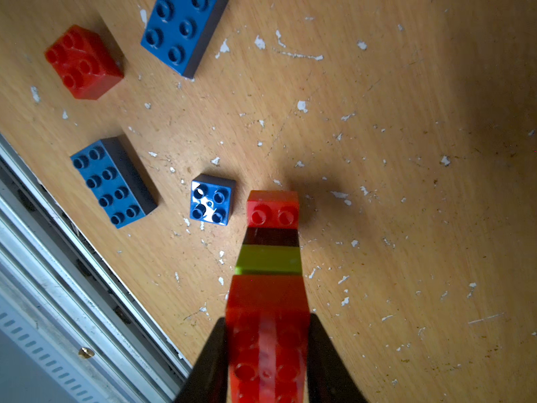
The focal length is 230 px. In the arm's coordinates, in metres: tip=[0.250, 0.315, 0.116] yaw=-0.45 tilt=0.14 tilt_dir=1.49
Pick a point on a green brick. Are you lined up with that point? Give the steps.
Green brick: at (261, 259)
Spot straight below the gripper: (261, 328)
Gap right in the picture ≈ -0.002 m
Gap up in the picture ≈ 0.019 m
Picture right, in the arm's axes = (cos(yaw), sin(yaw)) = (cos(-0.45), sin(-0.45)) = (0.900, -0.435)
Picture up, in the arm's axes = (-sin(yaw), cos(yaw)) = (0.435, 0.900)
Move = gap right × picture right + gap up × picture up = -0.002 × (0.900, -0.435) + 0.019 × (0.435, 0.900) = (0.006, 0.018) m
New position = tip + move = (0.250, 0.315) + (0.006, 0.018) = (0.256, 0.333) m
Distance to move = √(0.006² + 0.018²) = 0.019 m
Lined up (within 0.02 m)? 0.019 < 0.02, so yes
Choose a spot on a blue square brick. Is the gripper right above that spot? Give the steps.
Blue square brick: at (102, 163)
Spot straight below the gripper: (261, 328)
Gap right in the picture ≈ -0.128 m
Gap up in the picture ≈ 0.046 m
Picture right, in the arm's axes = (cos(yaw), sin(yaw)) = (cos(-0.45), sin(-0.45)) = (0.900, -0.435)
Picture up, in the arm's axes = (-sin(yaw), cos(yaw)) = (0.435, 0.900)
Move = gap right × picture right + gap up × picture up = -0.128 × (0.900, -0.435) + 0.046 × (0.435, 0.900) = (-0.095, 0.097) m
New position = tip + move = (0.250, 0.315) + (-0.095, 0.097) = (0.155, 0.412) m
Distance to move = √((-0.095)² + 0.097²) = 0.136 m
Lined up (within 0.02 m)? 0.136 ≥ 0.02, so no
